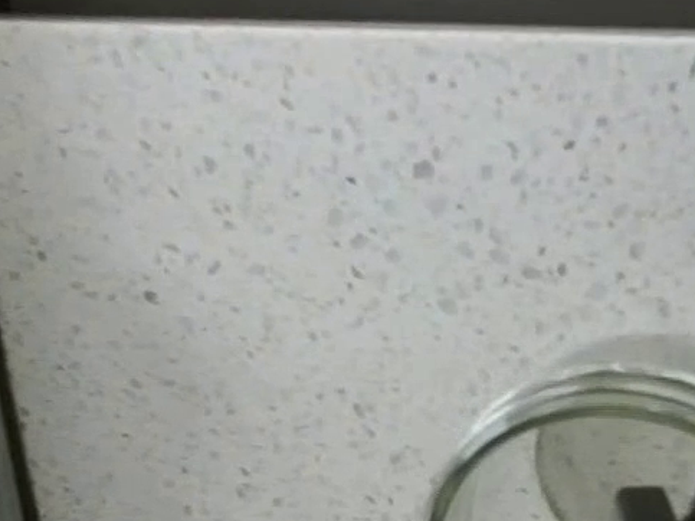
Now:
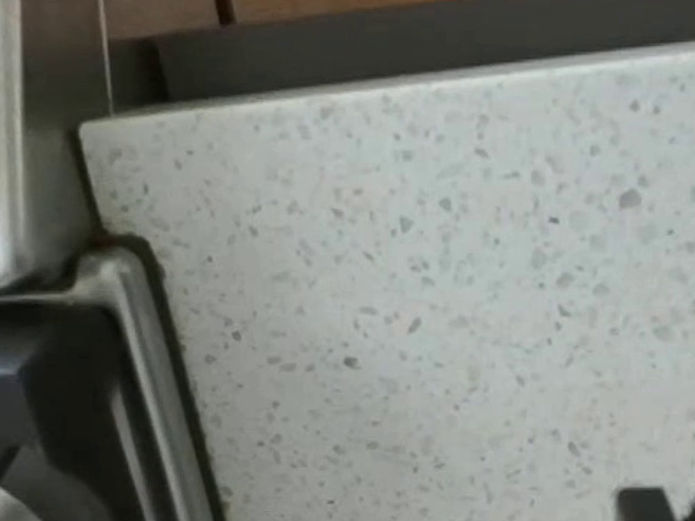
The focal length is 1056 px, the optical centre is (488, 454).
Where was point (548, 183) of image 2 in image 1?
[348, 143]
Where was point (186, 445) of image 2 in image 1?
out of view
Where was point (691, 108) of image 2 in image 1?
[485, 88]
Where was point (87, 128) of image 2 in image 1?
out of view
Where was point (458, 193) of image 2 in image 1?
[262, 141]
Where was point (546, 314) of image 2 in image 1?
[339, 272]
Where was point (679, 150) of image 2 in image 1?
[472, 127]
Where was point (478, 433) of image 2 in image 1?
[269, 383]
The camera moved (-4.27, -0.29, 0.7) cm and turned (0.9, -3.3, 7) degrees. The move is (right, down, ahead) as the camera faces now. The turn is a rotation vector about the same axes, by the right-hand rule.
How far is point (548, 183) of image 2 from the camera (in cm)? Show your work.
Same point in image 1: (348, 143)
Lens distortion: small
Without the rotation = (348, 143) rotated by (-0.9, 3.3, -7) degrees = (374, 178)
Parallax in x = 374 - 548 = -174 px
Pixels from centre = 374 - 488 = -114 px
Depth = (focal length * move right - pixels from centre * move ahead) / parallax = (1056 * (-4.27) - (-114) * 0.7) / (-174) = (-4509.12 - (-79.8)) / (-174) = -4429.32 / (-174) = 25.5 cm
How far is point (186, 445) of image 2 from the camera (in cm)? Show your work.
Same point in image 1: out of view, so can't triangulate
Depth by eye: about 30.8 cm
